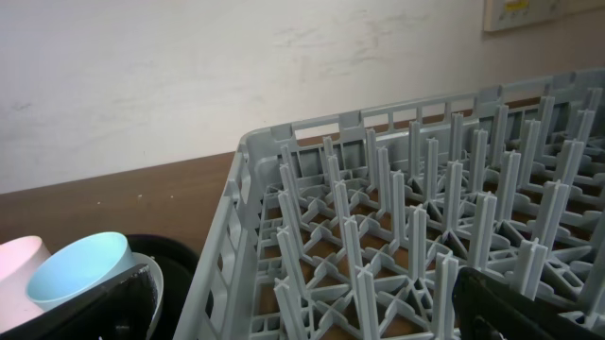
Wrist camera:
(1) To slip past the blue cup at pixel (97, 256) without contact, should the gripper travel along the right or left part of the frame?
Solution: right
(2) If the blue cup at pixel (97, 256) were slid sideways to the nearer side edge of the photo, which edge would it reach, left or right?
Solution: left
